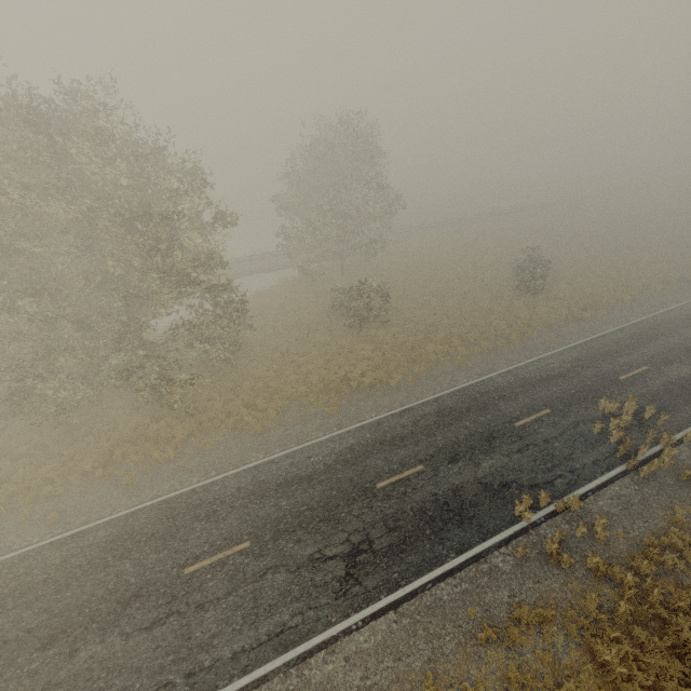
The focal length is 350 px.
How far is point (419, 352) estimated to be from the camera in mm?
22641

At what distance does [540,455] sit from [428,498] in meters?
5.47

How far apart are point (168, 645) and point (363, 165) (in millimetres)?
28359

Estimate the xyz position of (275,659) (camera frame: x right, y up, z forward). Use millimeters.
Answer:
(-1962, -8837, 9734)

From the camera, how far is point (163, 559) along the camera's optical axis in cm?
1219

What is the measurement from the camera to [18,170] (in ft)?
41.5

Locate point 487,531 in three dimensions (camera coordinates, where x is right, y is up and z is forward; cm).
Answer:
(506, -663, 1230)

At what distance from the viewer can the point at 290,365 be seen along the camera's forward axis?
2238cm

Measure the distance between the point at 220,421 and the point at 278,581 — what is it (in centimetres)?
931

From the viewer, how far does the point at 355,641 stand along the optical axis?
32.9 feet

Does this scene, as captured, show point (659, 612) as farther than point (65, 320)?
No

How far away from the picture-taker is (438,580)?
11188 millimetres

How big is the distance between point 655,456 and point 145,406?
987 inches

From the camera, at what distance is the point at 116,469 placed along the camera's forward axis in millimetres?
16172

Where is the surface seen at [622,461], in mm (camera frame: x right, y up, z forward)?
(11516, -4826, 14367)

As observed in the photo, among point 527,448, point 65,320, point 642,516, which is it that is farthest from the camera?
point 65,320

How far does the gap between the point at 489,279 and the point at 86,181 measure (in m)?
30.0

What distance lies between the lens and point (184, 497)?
14.4 meters

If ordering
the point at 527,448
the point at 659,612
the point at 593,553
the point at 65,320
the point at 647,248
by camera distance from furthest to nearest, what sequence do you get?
the point at 647,248
the point at 65,320
the point at 527,448
the point at 593,553
the point at 659,612

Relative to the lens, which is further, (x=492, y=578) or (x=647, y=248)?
(x=647, y=248)

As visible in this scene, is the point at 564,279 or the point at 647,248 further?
the point at 647,248
